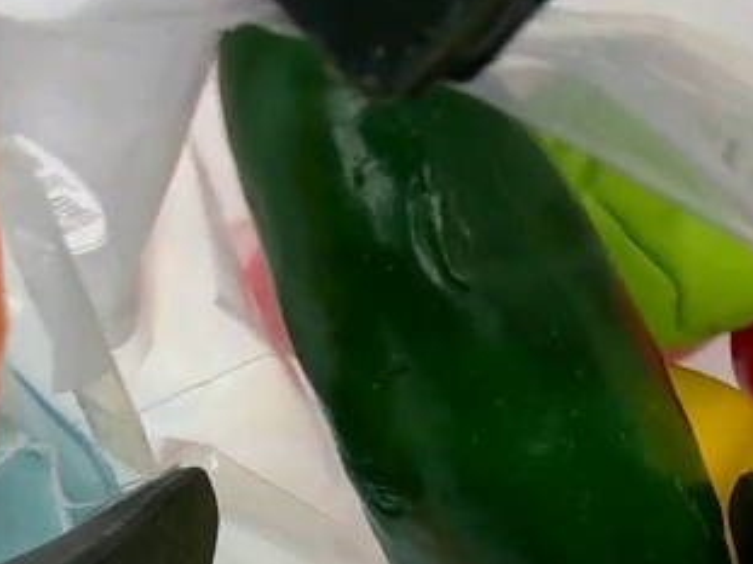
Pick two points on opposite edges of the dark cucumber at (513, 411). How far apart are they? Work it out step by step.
Real span: about 3.9 cm
Opposite edges: (355, 483), (652, 348)
Span in pixels = sqrt((652 - 355)^2 + (483 - 348)^2) = 326 px
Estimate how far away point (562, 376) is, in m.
0.104
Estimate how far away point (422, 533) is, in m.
0.109
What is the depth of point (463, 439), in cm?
10.2
